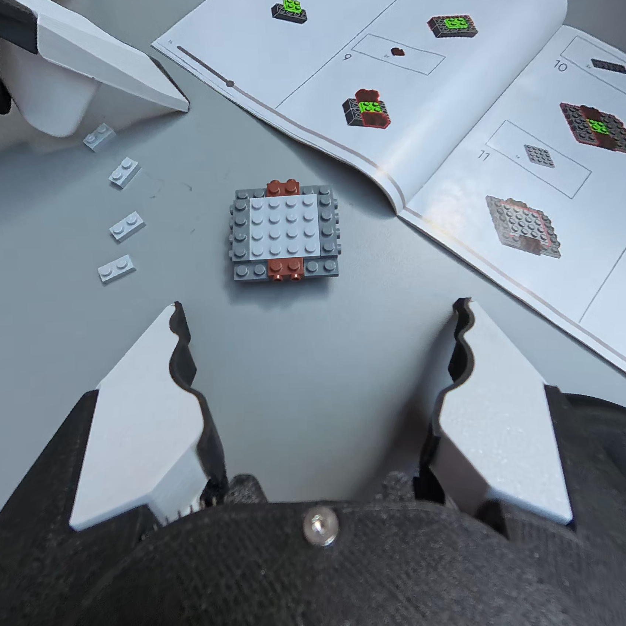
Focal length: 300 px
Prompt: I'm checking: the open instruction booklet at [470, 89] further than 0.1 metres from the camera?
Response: Yes

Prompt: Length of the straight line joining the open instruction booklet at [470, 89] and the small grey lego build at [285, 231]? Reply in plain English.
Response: ~0.133 metres

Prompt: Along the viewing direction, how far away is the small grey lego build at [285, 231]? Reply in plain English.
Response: The camera is 0.140 metres from the small grey lego build at [285, 231].

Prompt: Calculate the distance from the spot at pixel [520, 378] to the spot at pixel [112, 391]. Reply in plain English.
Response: That's roughly 0.113 metres.

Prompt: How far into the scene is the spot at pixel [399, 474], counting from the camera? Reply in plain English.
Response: It's 0.060 metres away.

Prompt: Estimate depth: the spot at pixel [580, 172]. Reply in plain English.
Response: Looks like 0.159 metres.

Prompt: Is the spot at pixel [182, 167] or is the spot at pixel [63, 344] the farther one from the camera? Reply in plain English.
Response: My answer is the spot at pixel [182, 167].

